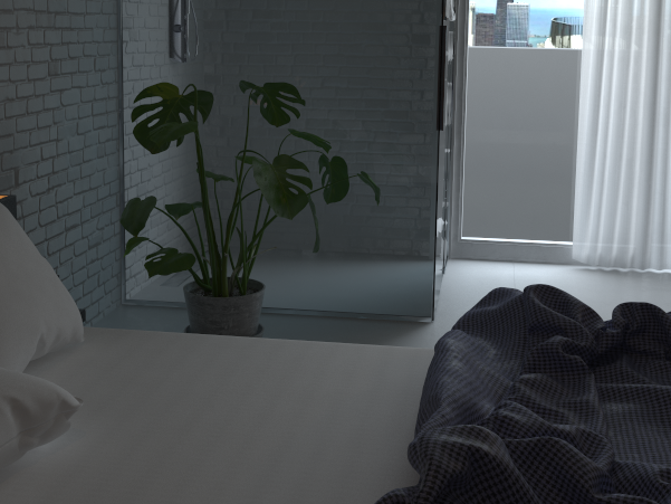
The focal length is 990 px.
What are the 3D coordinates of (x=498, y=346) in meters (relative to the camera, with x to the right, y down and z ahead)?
(0.37, 0.21, 2.26)

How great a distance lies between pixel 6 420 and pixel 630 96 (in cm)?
402

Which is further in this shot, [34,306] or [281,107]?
[281,107]

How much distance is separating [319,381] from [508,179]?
3236 mm

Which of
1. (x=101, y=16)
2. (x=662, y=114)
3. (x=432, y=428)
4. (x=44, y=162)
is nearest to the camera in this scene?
(x=432, y=428)

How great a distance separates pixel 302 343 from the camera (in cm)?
262

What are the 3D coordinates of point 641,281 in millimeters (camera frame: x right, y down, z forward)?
(1561, 147, 5023)

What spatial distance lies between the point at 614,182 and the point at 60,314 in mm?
3477

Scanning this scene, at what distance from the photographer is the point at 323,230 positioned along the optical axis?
429 centimetres

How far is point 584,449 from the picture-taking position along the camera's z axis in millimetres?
1760

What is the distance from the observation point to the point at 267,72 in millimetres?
4174

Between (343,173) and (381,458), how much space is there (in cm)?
204

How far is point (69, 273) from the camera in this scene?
155 inches

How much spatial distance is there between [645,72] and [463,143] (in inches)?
40.2

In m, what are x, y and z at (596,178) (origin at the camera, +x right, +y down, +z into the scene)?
(1.39, -0.39, 5.18)

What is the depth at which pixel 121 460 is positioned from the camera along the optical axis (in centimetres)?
194

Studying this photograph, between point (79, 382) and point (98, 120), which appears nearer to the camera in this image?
point (79, 382)

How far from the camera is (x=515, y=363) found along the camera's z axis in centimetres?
217

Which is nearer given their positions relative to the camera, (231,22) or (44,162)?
(44,162)

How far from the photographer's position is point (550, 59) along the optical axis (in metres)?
5.17

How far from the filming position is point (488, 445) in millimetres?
1449

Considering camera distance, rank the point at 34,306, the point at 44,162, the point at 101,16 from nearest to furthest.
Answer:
1. the point at 34,306
2. the point at 44,162
3. the point at 101,16

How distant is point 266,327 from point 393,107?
3.50 ft
